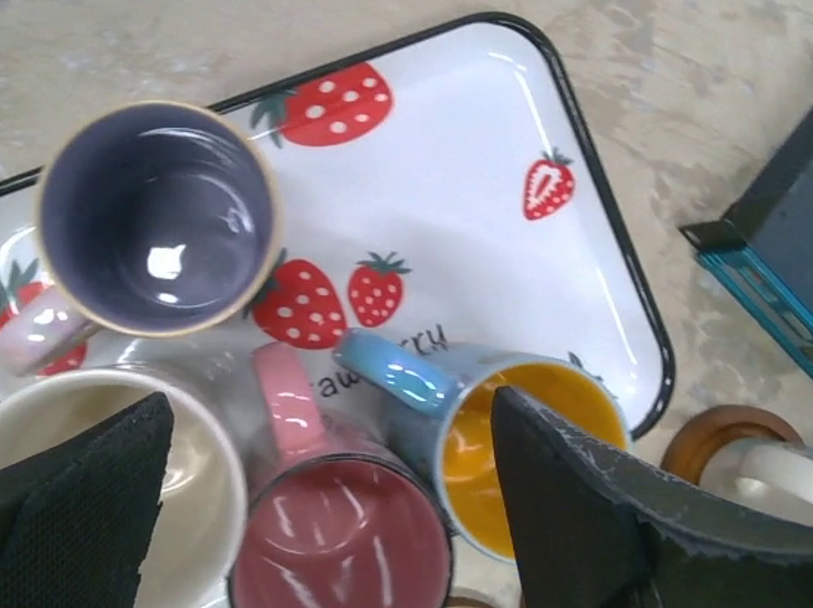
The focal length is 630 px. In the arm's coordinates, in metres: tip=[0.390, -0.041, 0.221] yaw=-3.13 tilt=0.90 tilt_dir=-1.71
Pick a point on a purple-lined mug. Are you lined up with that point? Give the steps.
Purple-lined mug: pixel (156, 221)
Spot straight below the gripper: (297, 368)
Error right in the picture ~ -0.064 m
Error up in the picture ~ 0.069 m
Picture right, in the arm's axes = (cos(yaw), sin(yaw)) = (cos(-3.13), sin(-3.13)) = (-1.000, -0.012)
Picture up, in the arm's axes = (-sin(yaw), cos(yaw)) = (0.012, -1.000)
Move = error right * picture right + error up * picture up = -0.064 * (-1.000, -0.012) + 0.069 * (0.012, -1.000) = (0.065, -0.068) m
Target = tip + move = (0.390, -0.041) + (0.065, -0.068) = (0.455, -0.109) m
Length of the move = sqrt(0.065**2 + (-0.068)**2) = 0.094 m
Lined up (within 0.02 m)? 0.094 >= 0.02, so no
